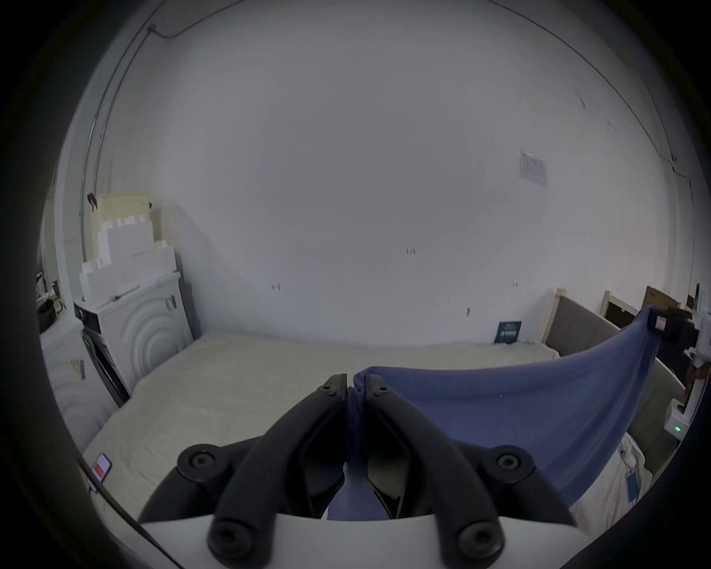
Input: Is point column 325, row 418 set back farther from the camera than point column 179, row 263?
Output: no
Input: Am I right that point column 438, row 296 is closer to the camera than point column 258, row 392, or not?
Output: no
Input: Estimate the distance that separates point column 222, row 224 and point column 325, row 418. Round it. Spell it out.
Output: forty-six inches
Input: Tell me if point column 226, row 259 is farther away than point column 193, row 368.
Output: yes
